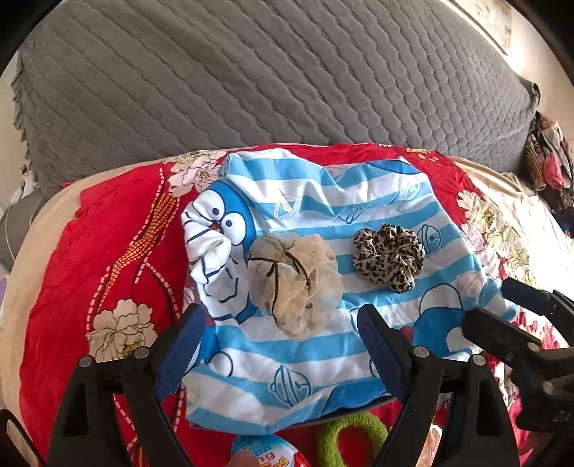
Which side edge of the image is the leopard scrunchie located at [389, 255] not nearer to than the beige sheer scrunchie located at [296, 282], left or right? -> Left
For the leopard scrunchie located at [389, 255] to come early in a sideways sweep across the picture, which side should the sweep start on, left or right? -> Right
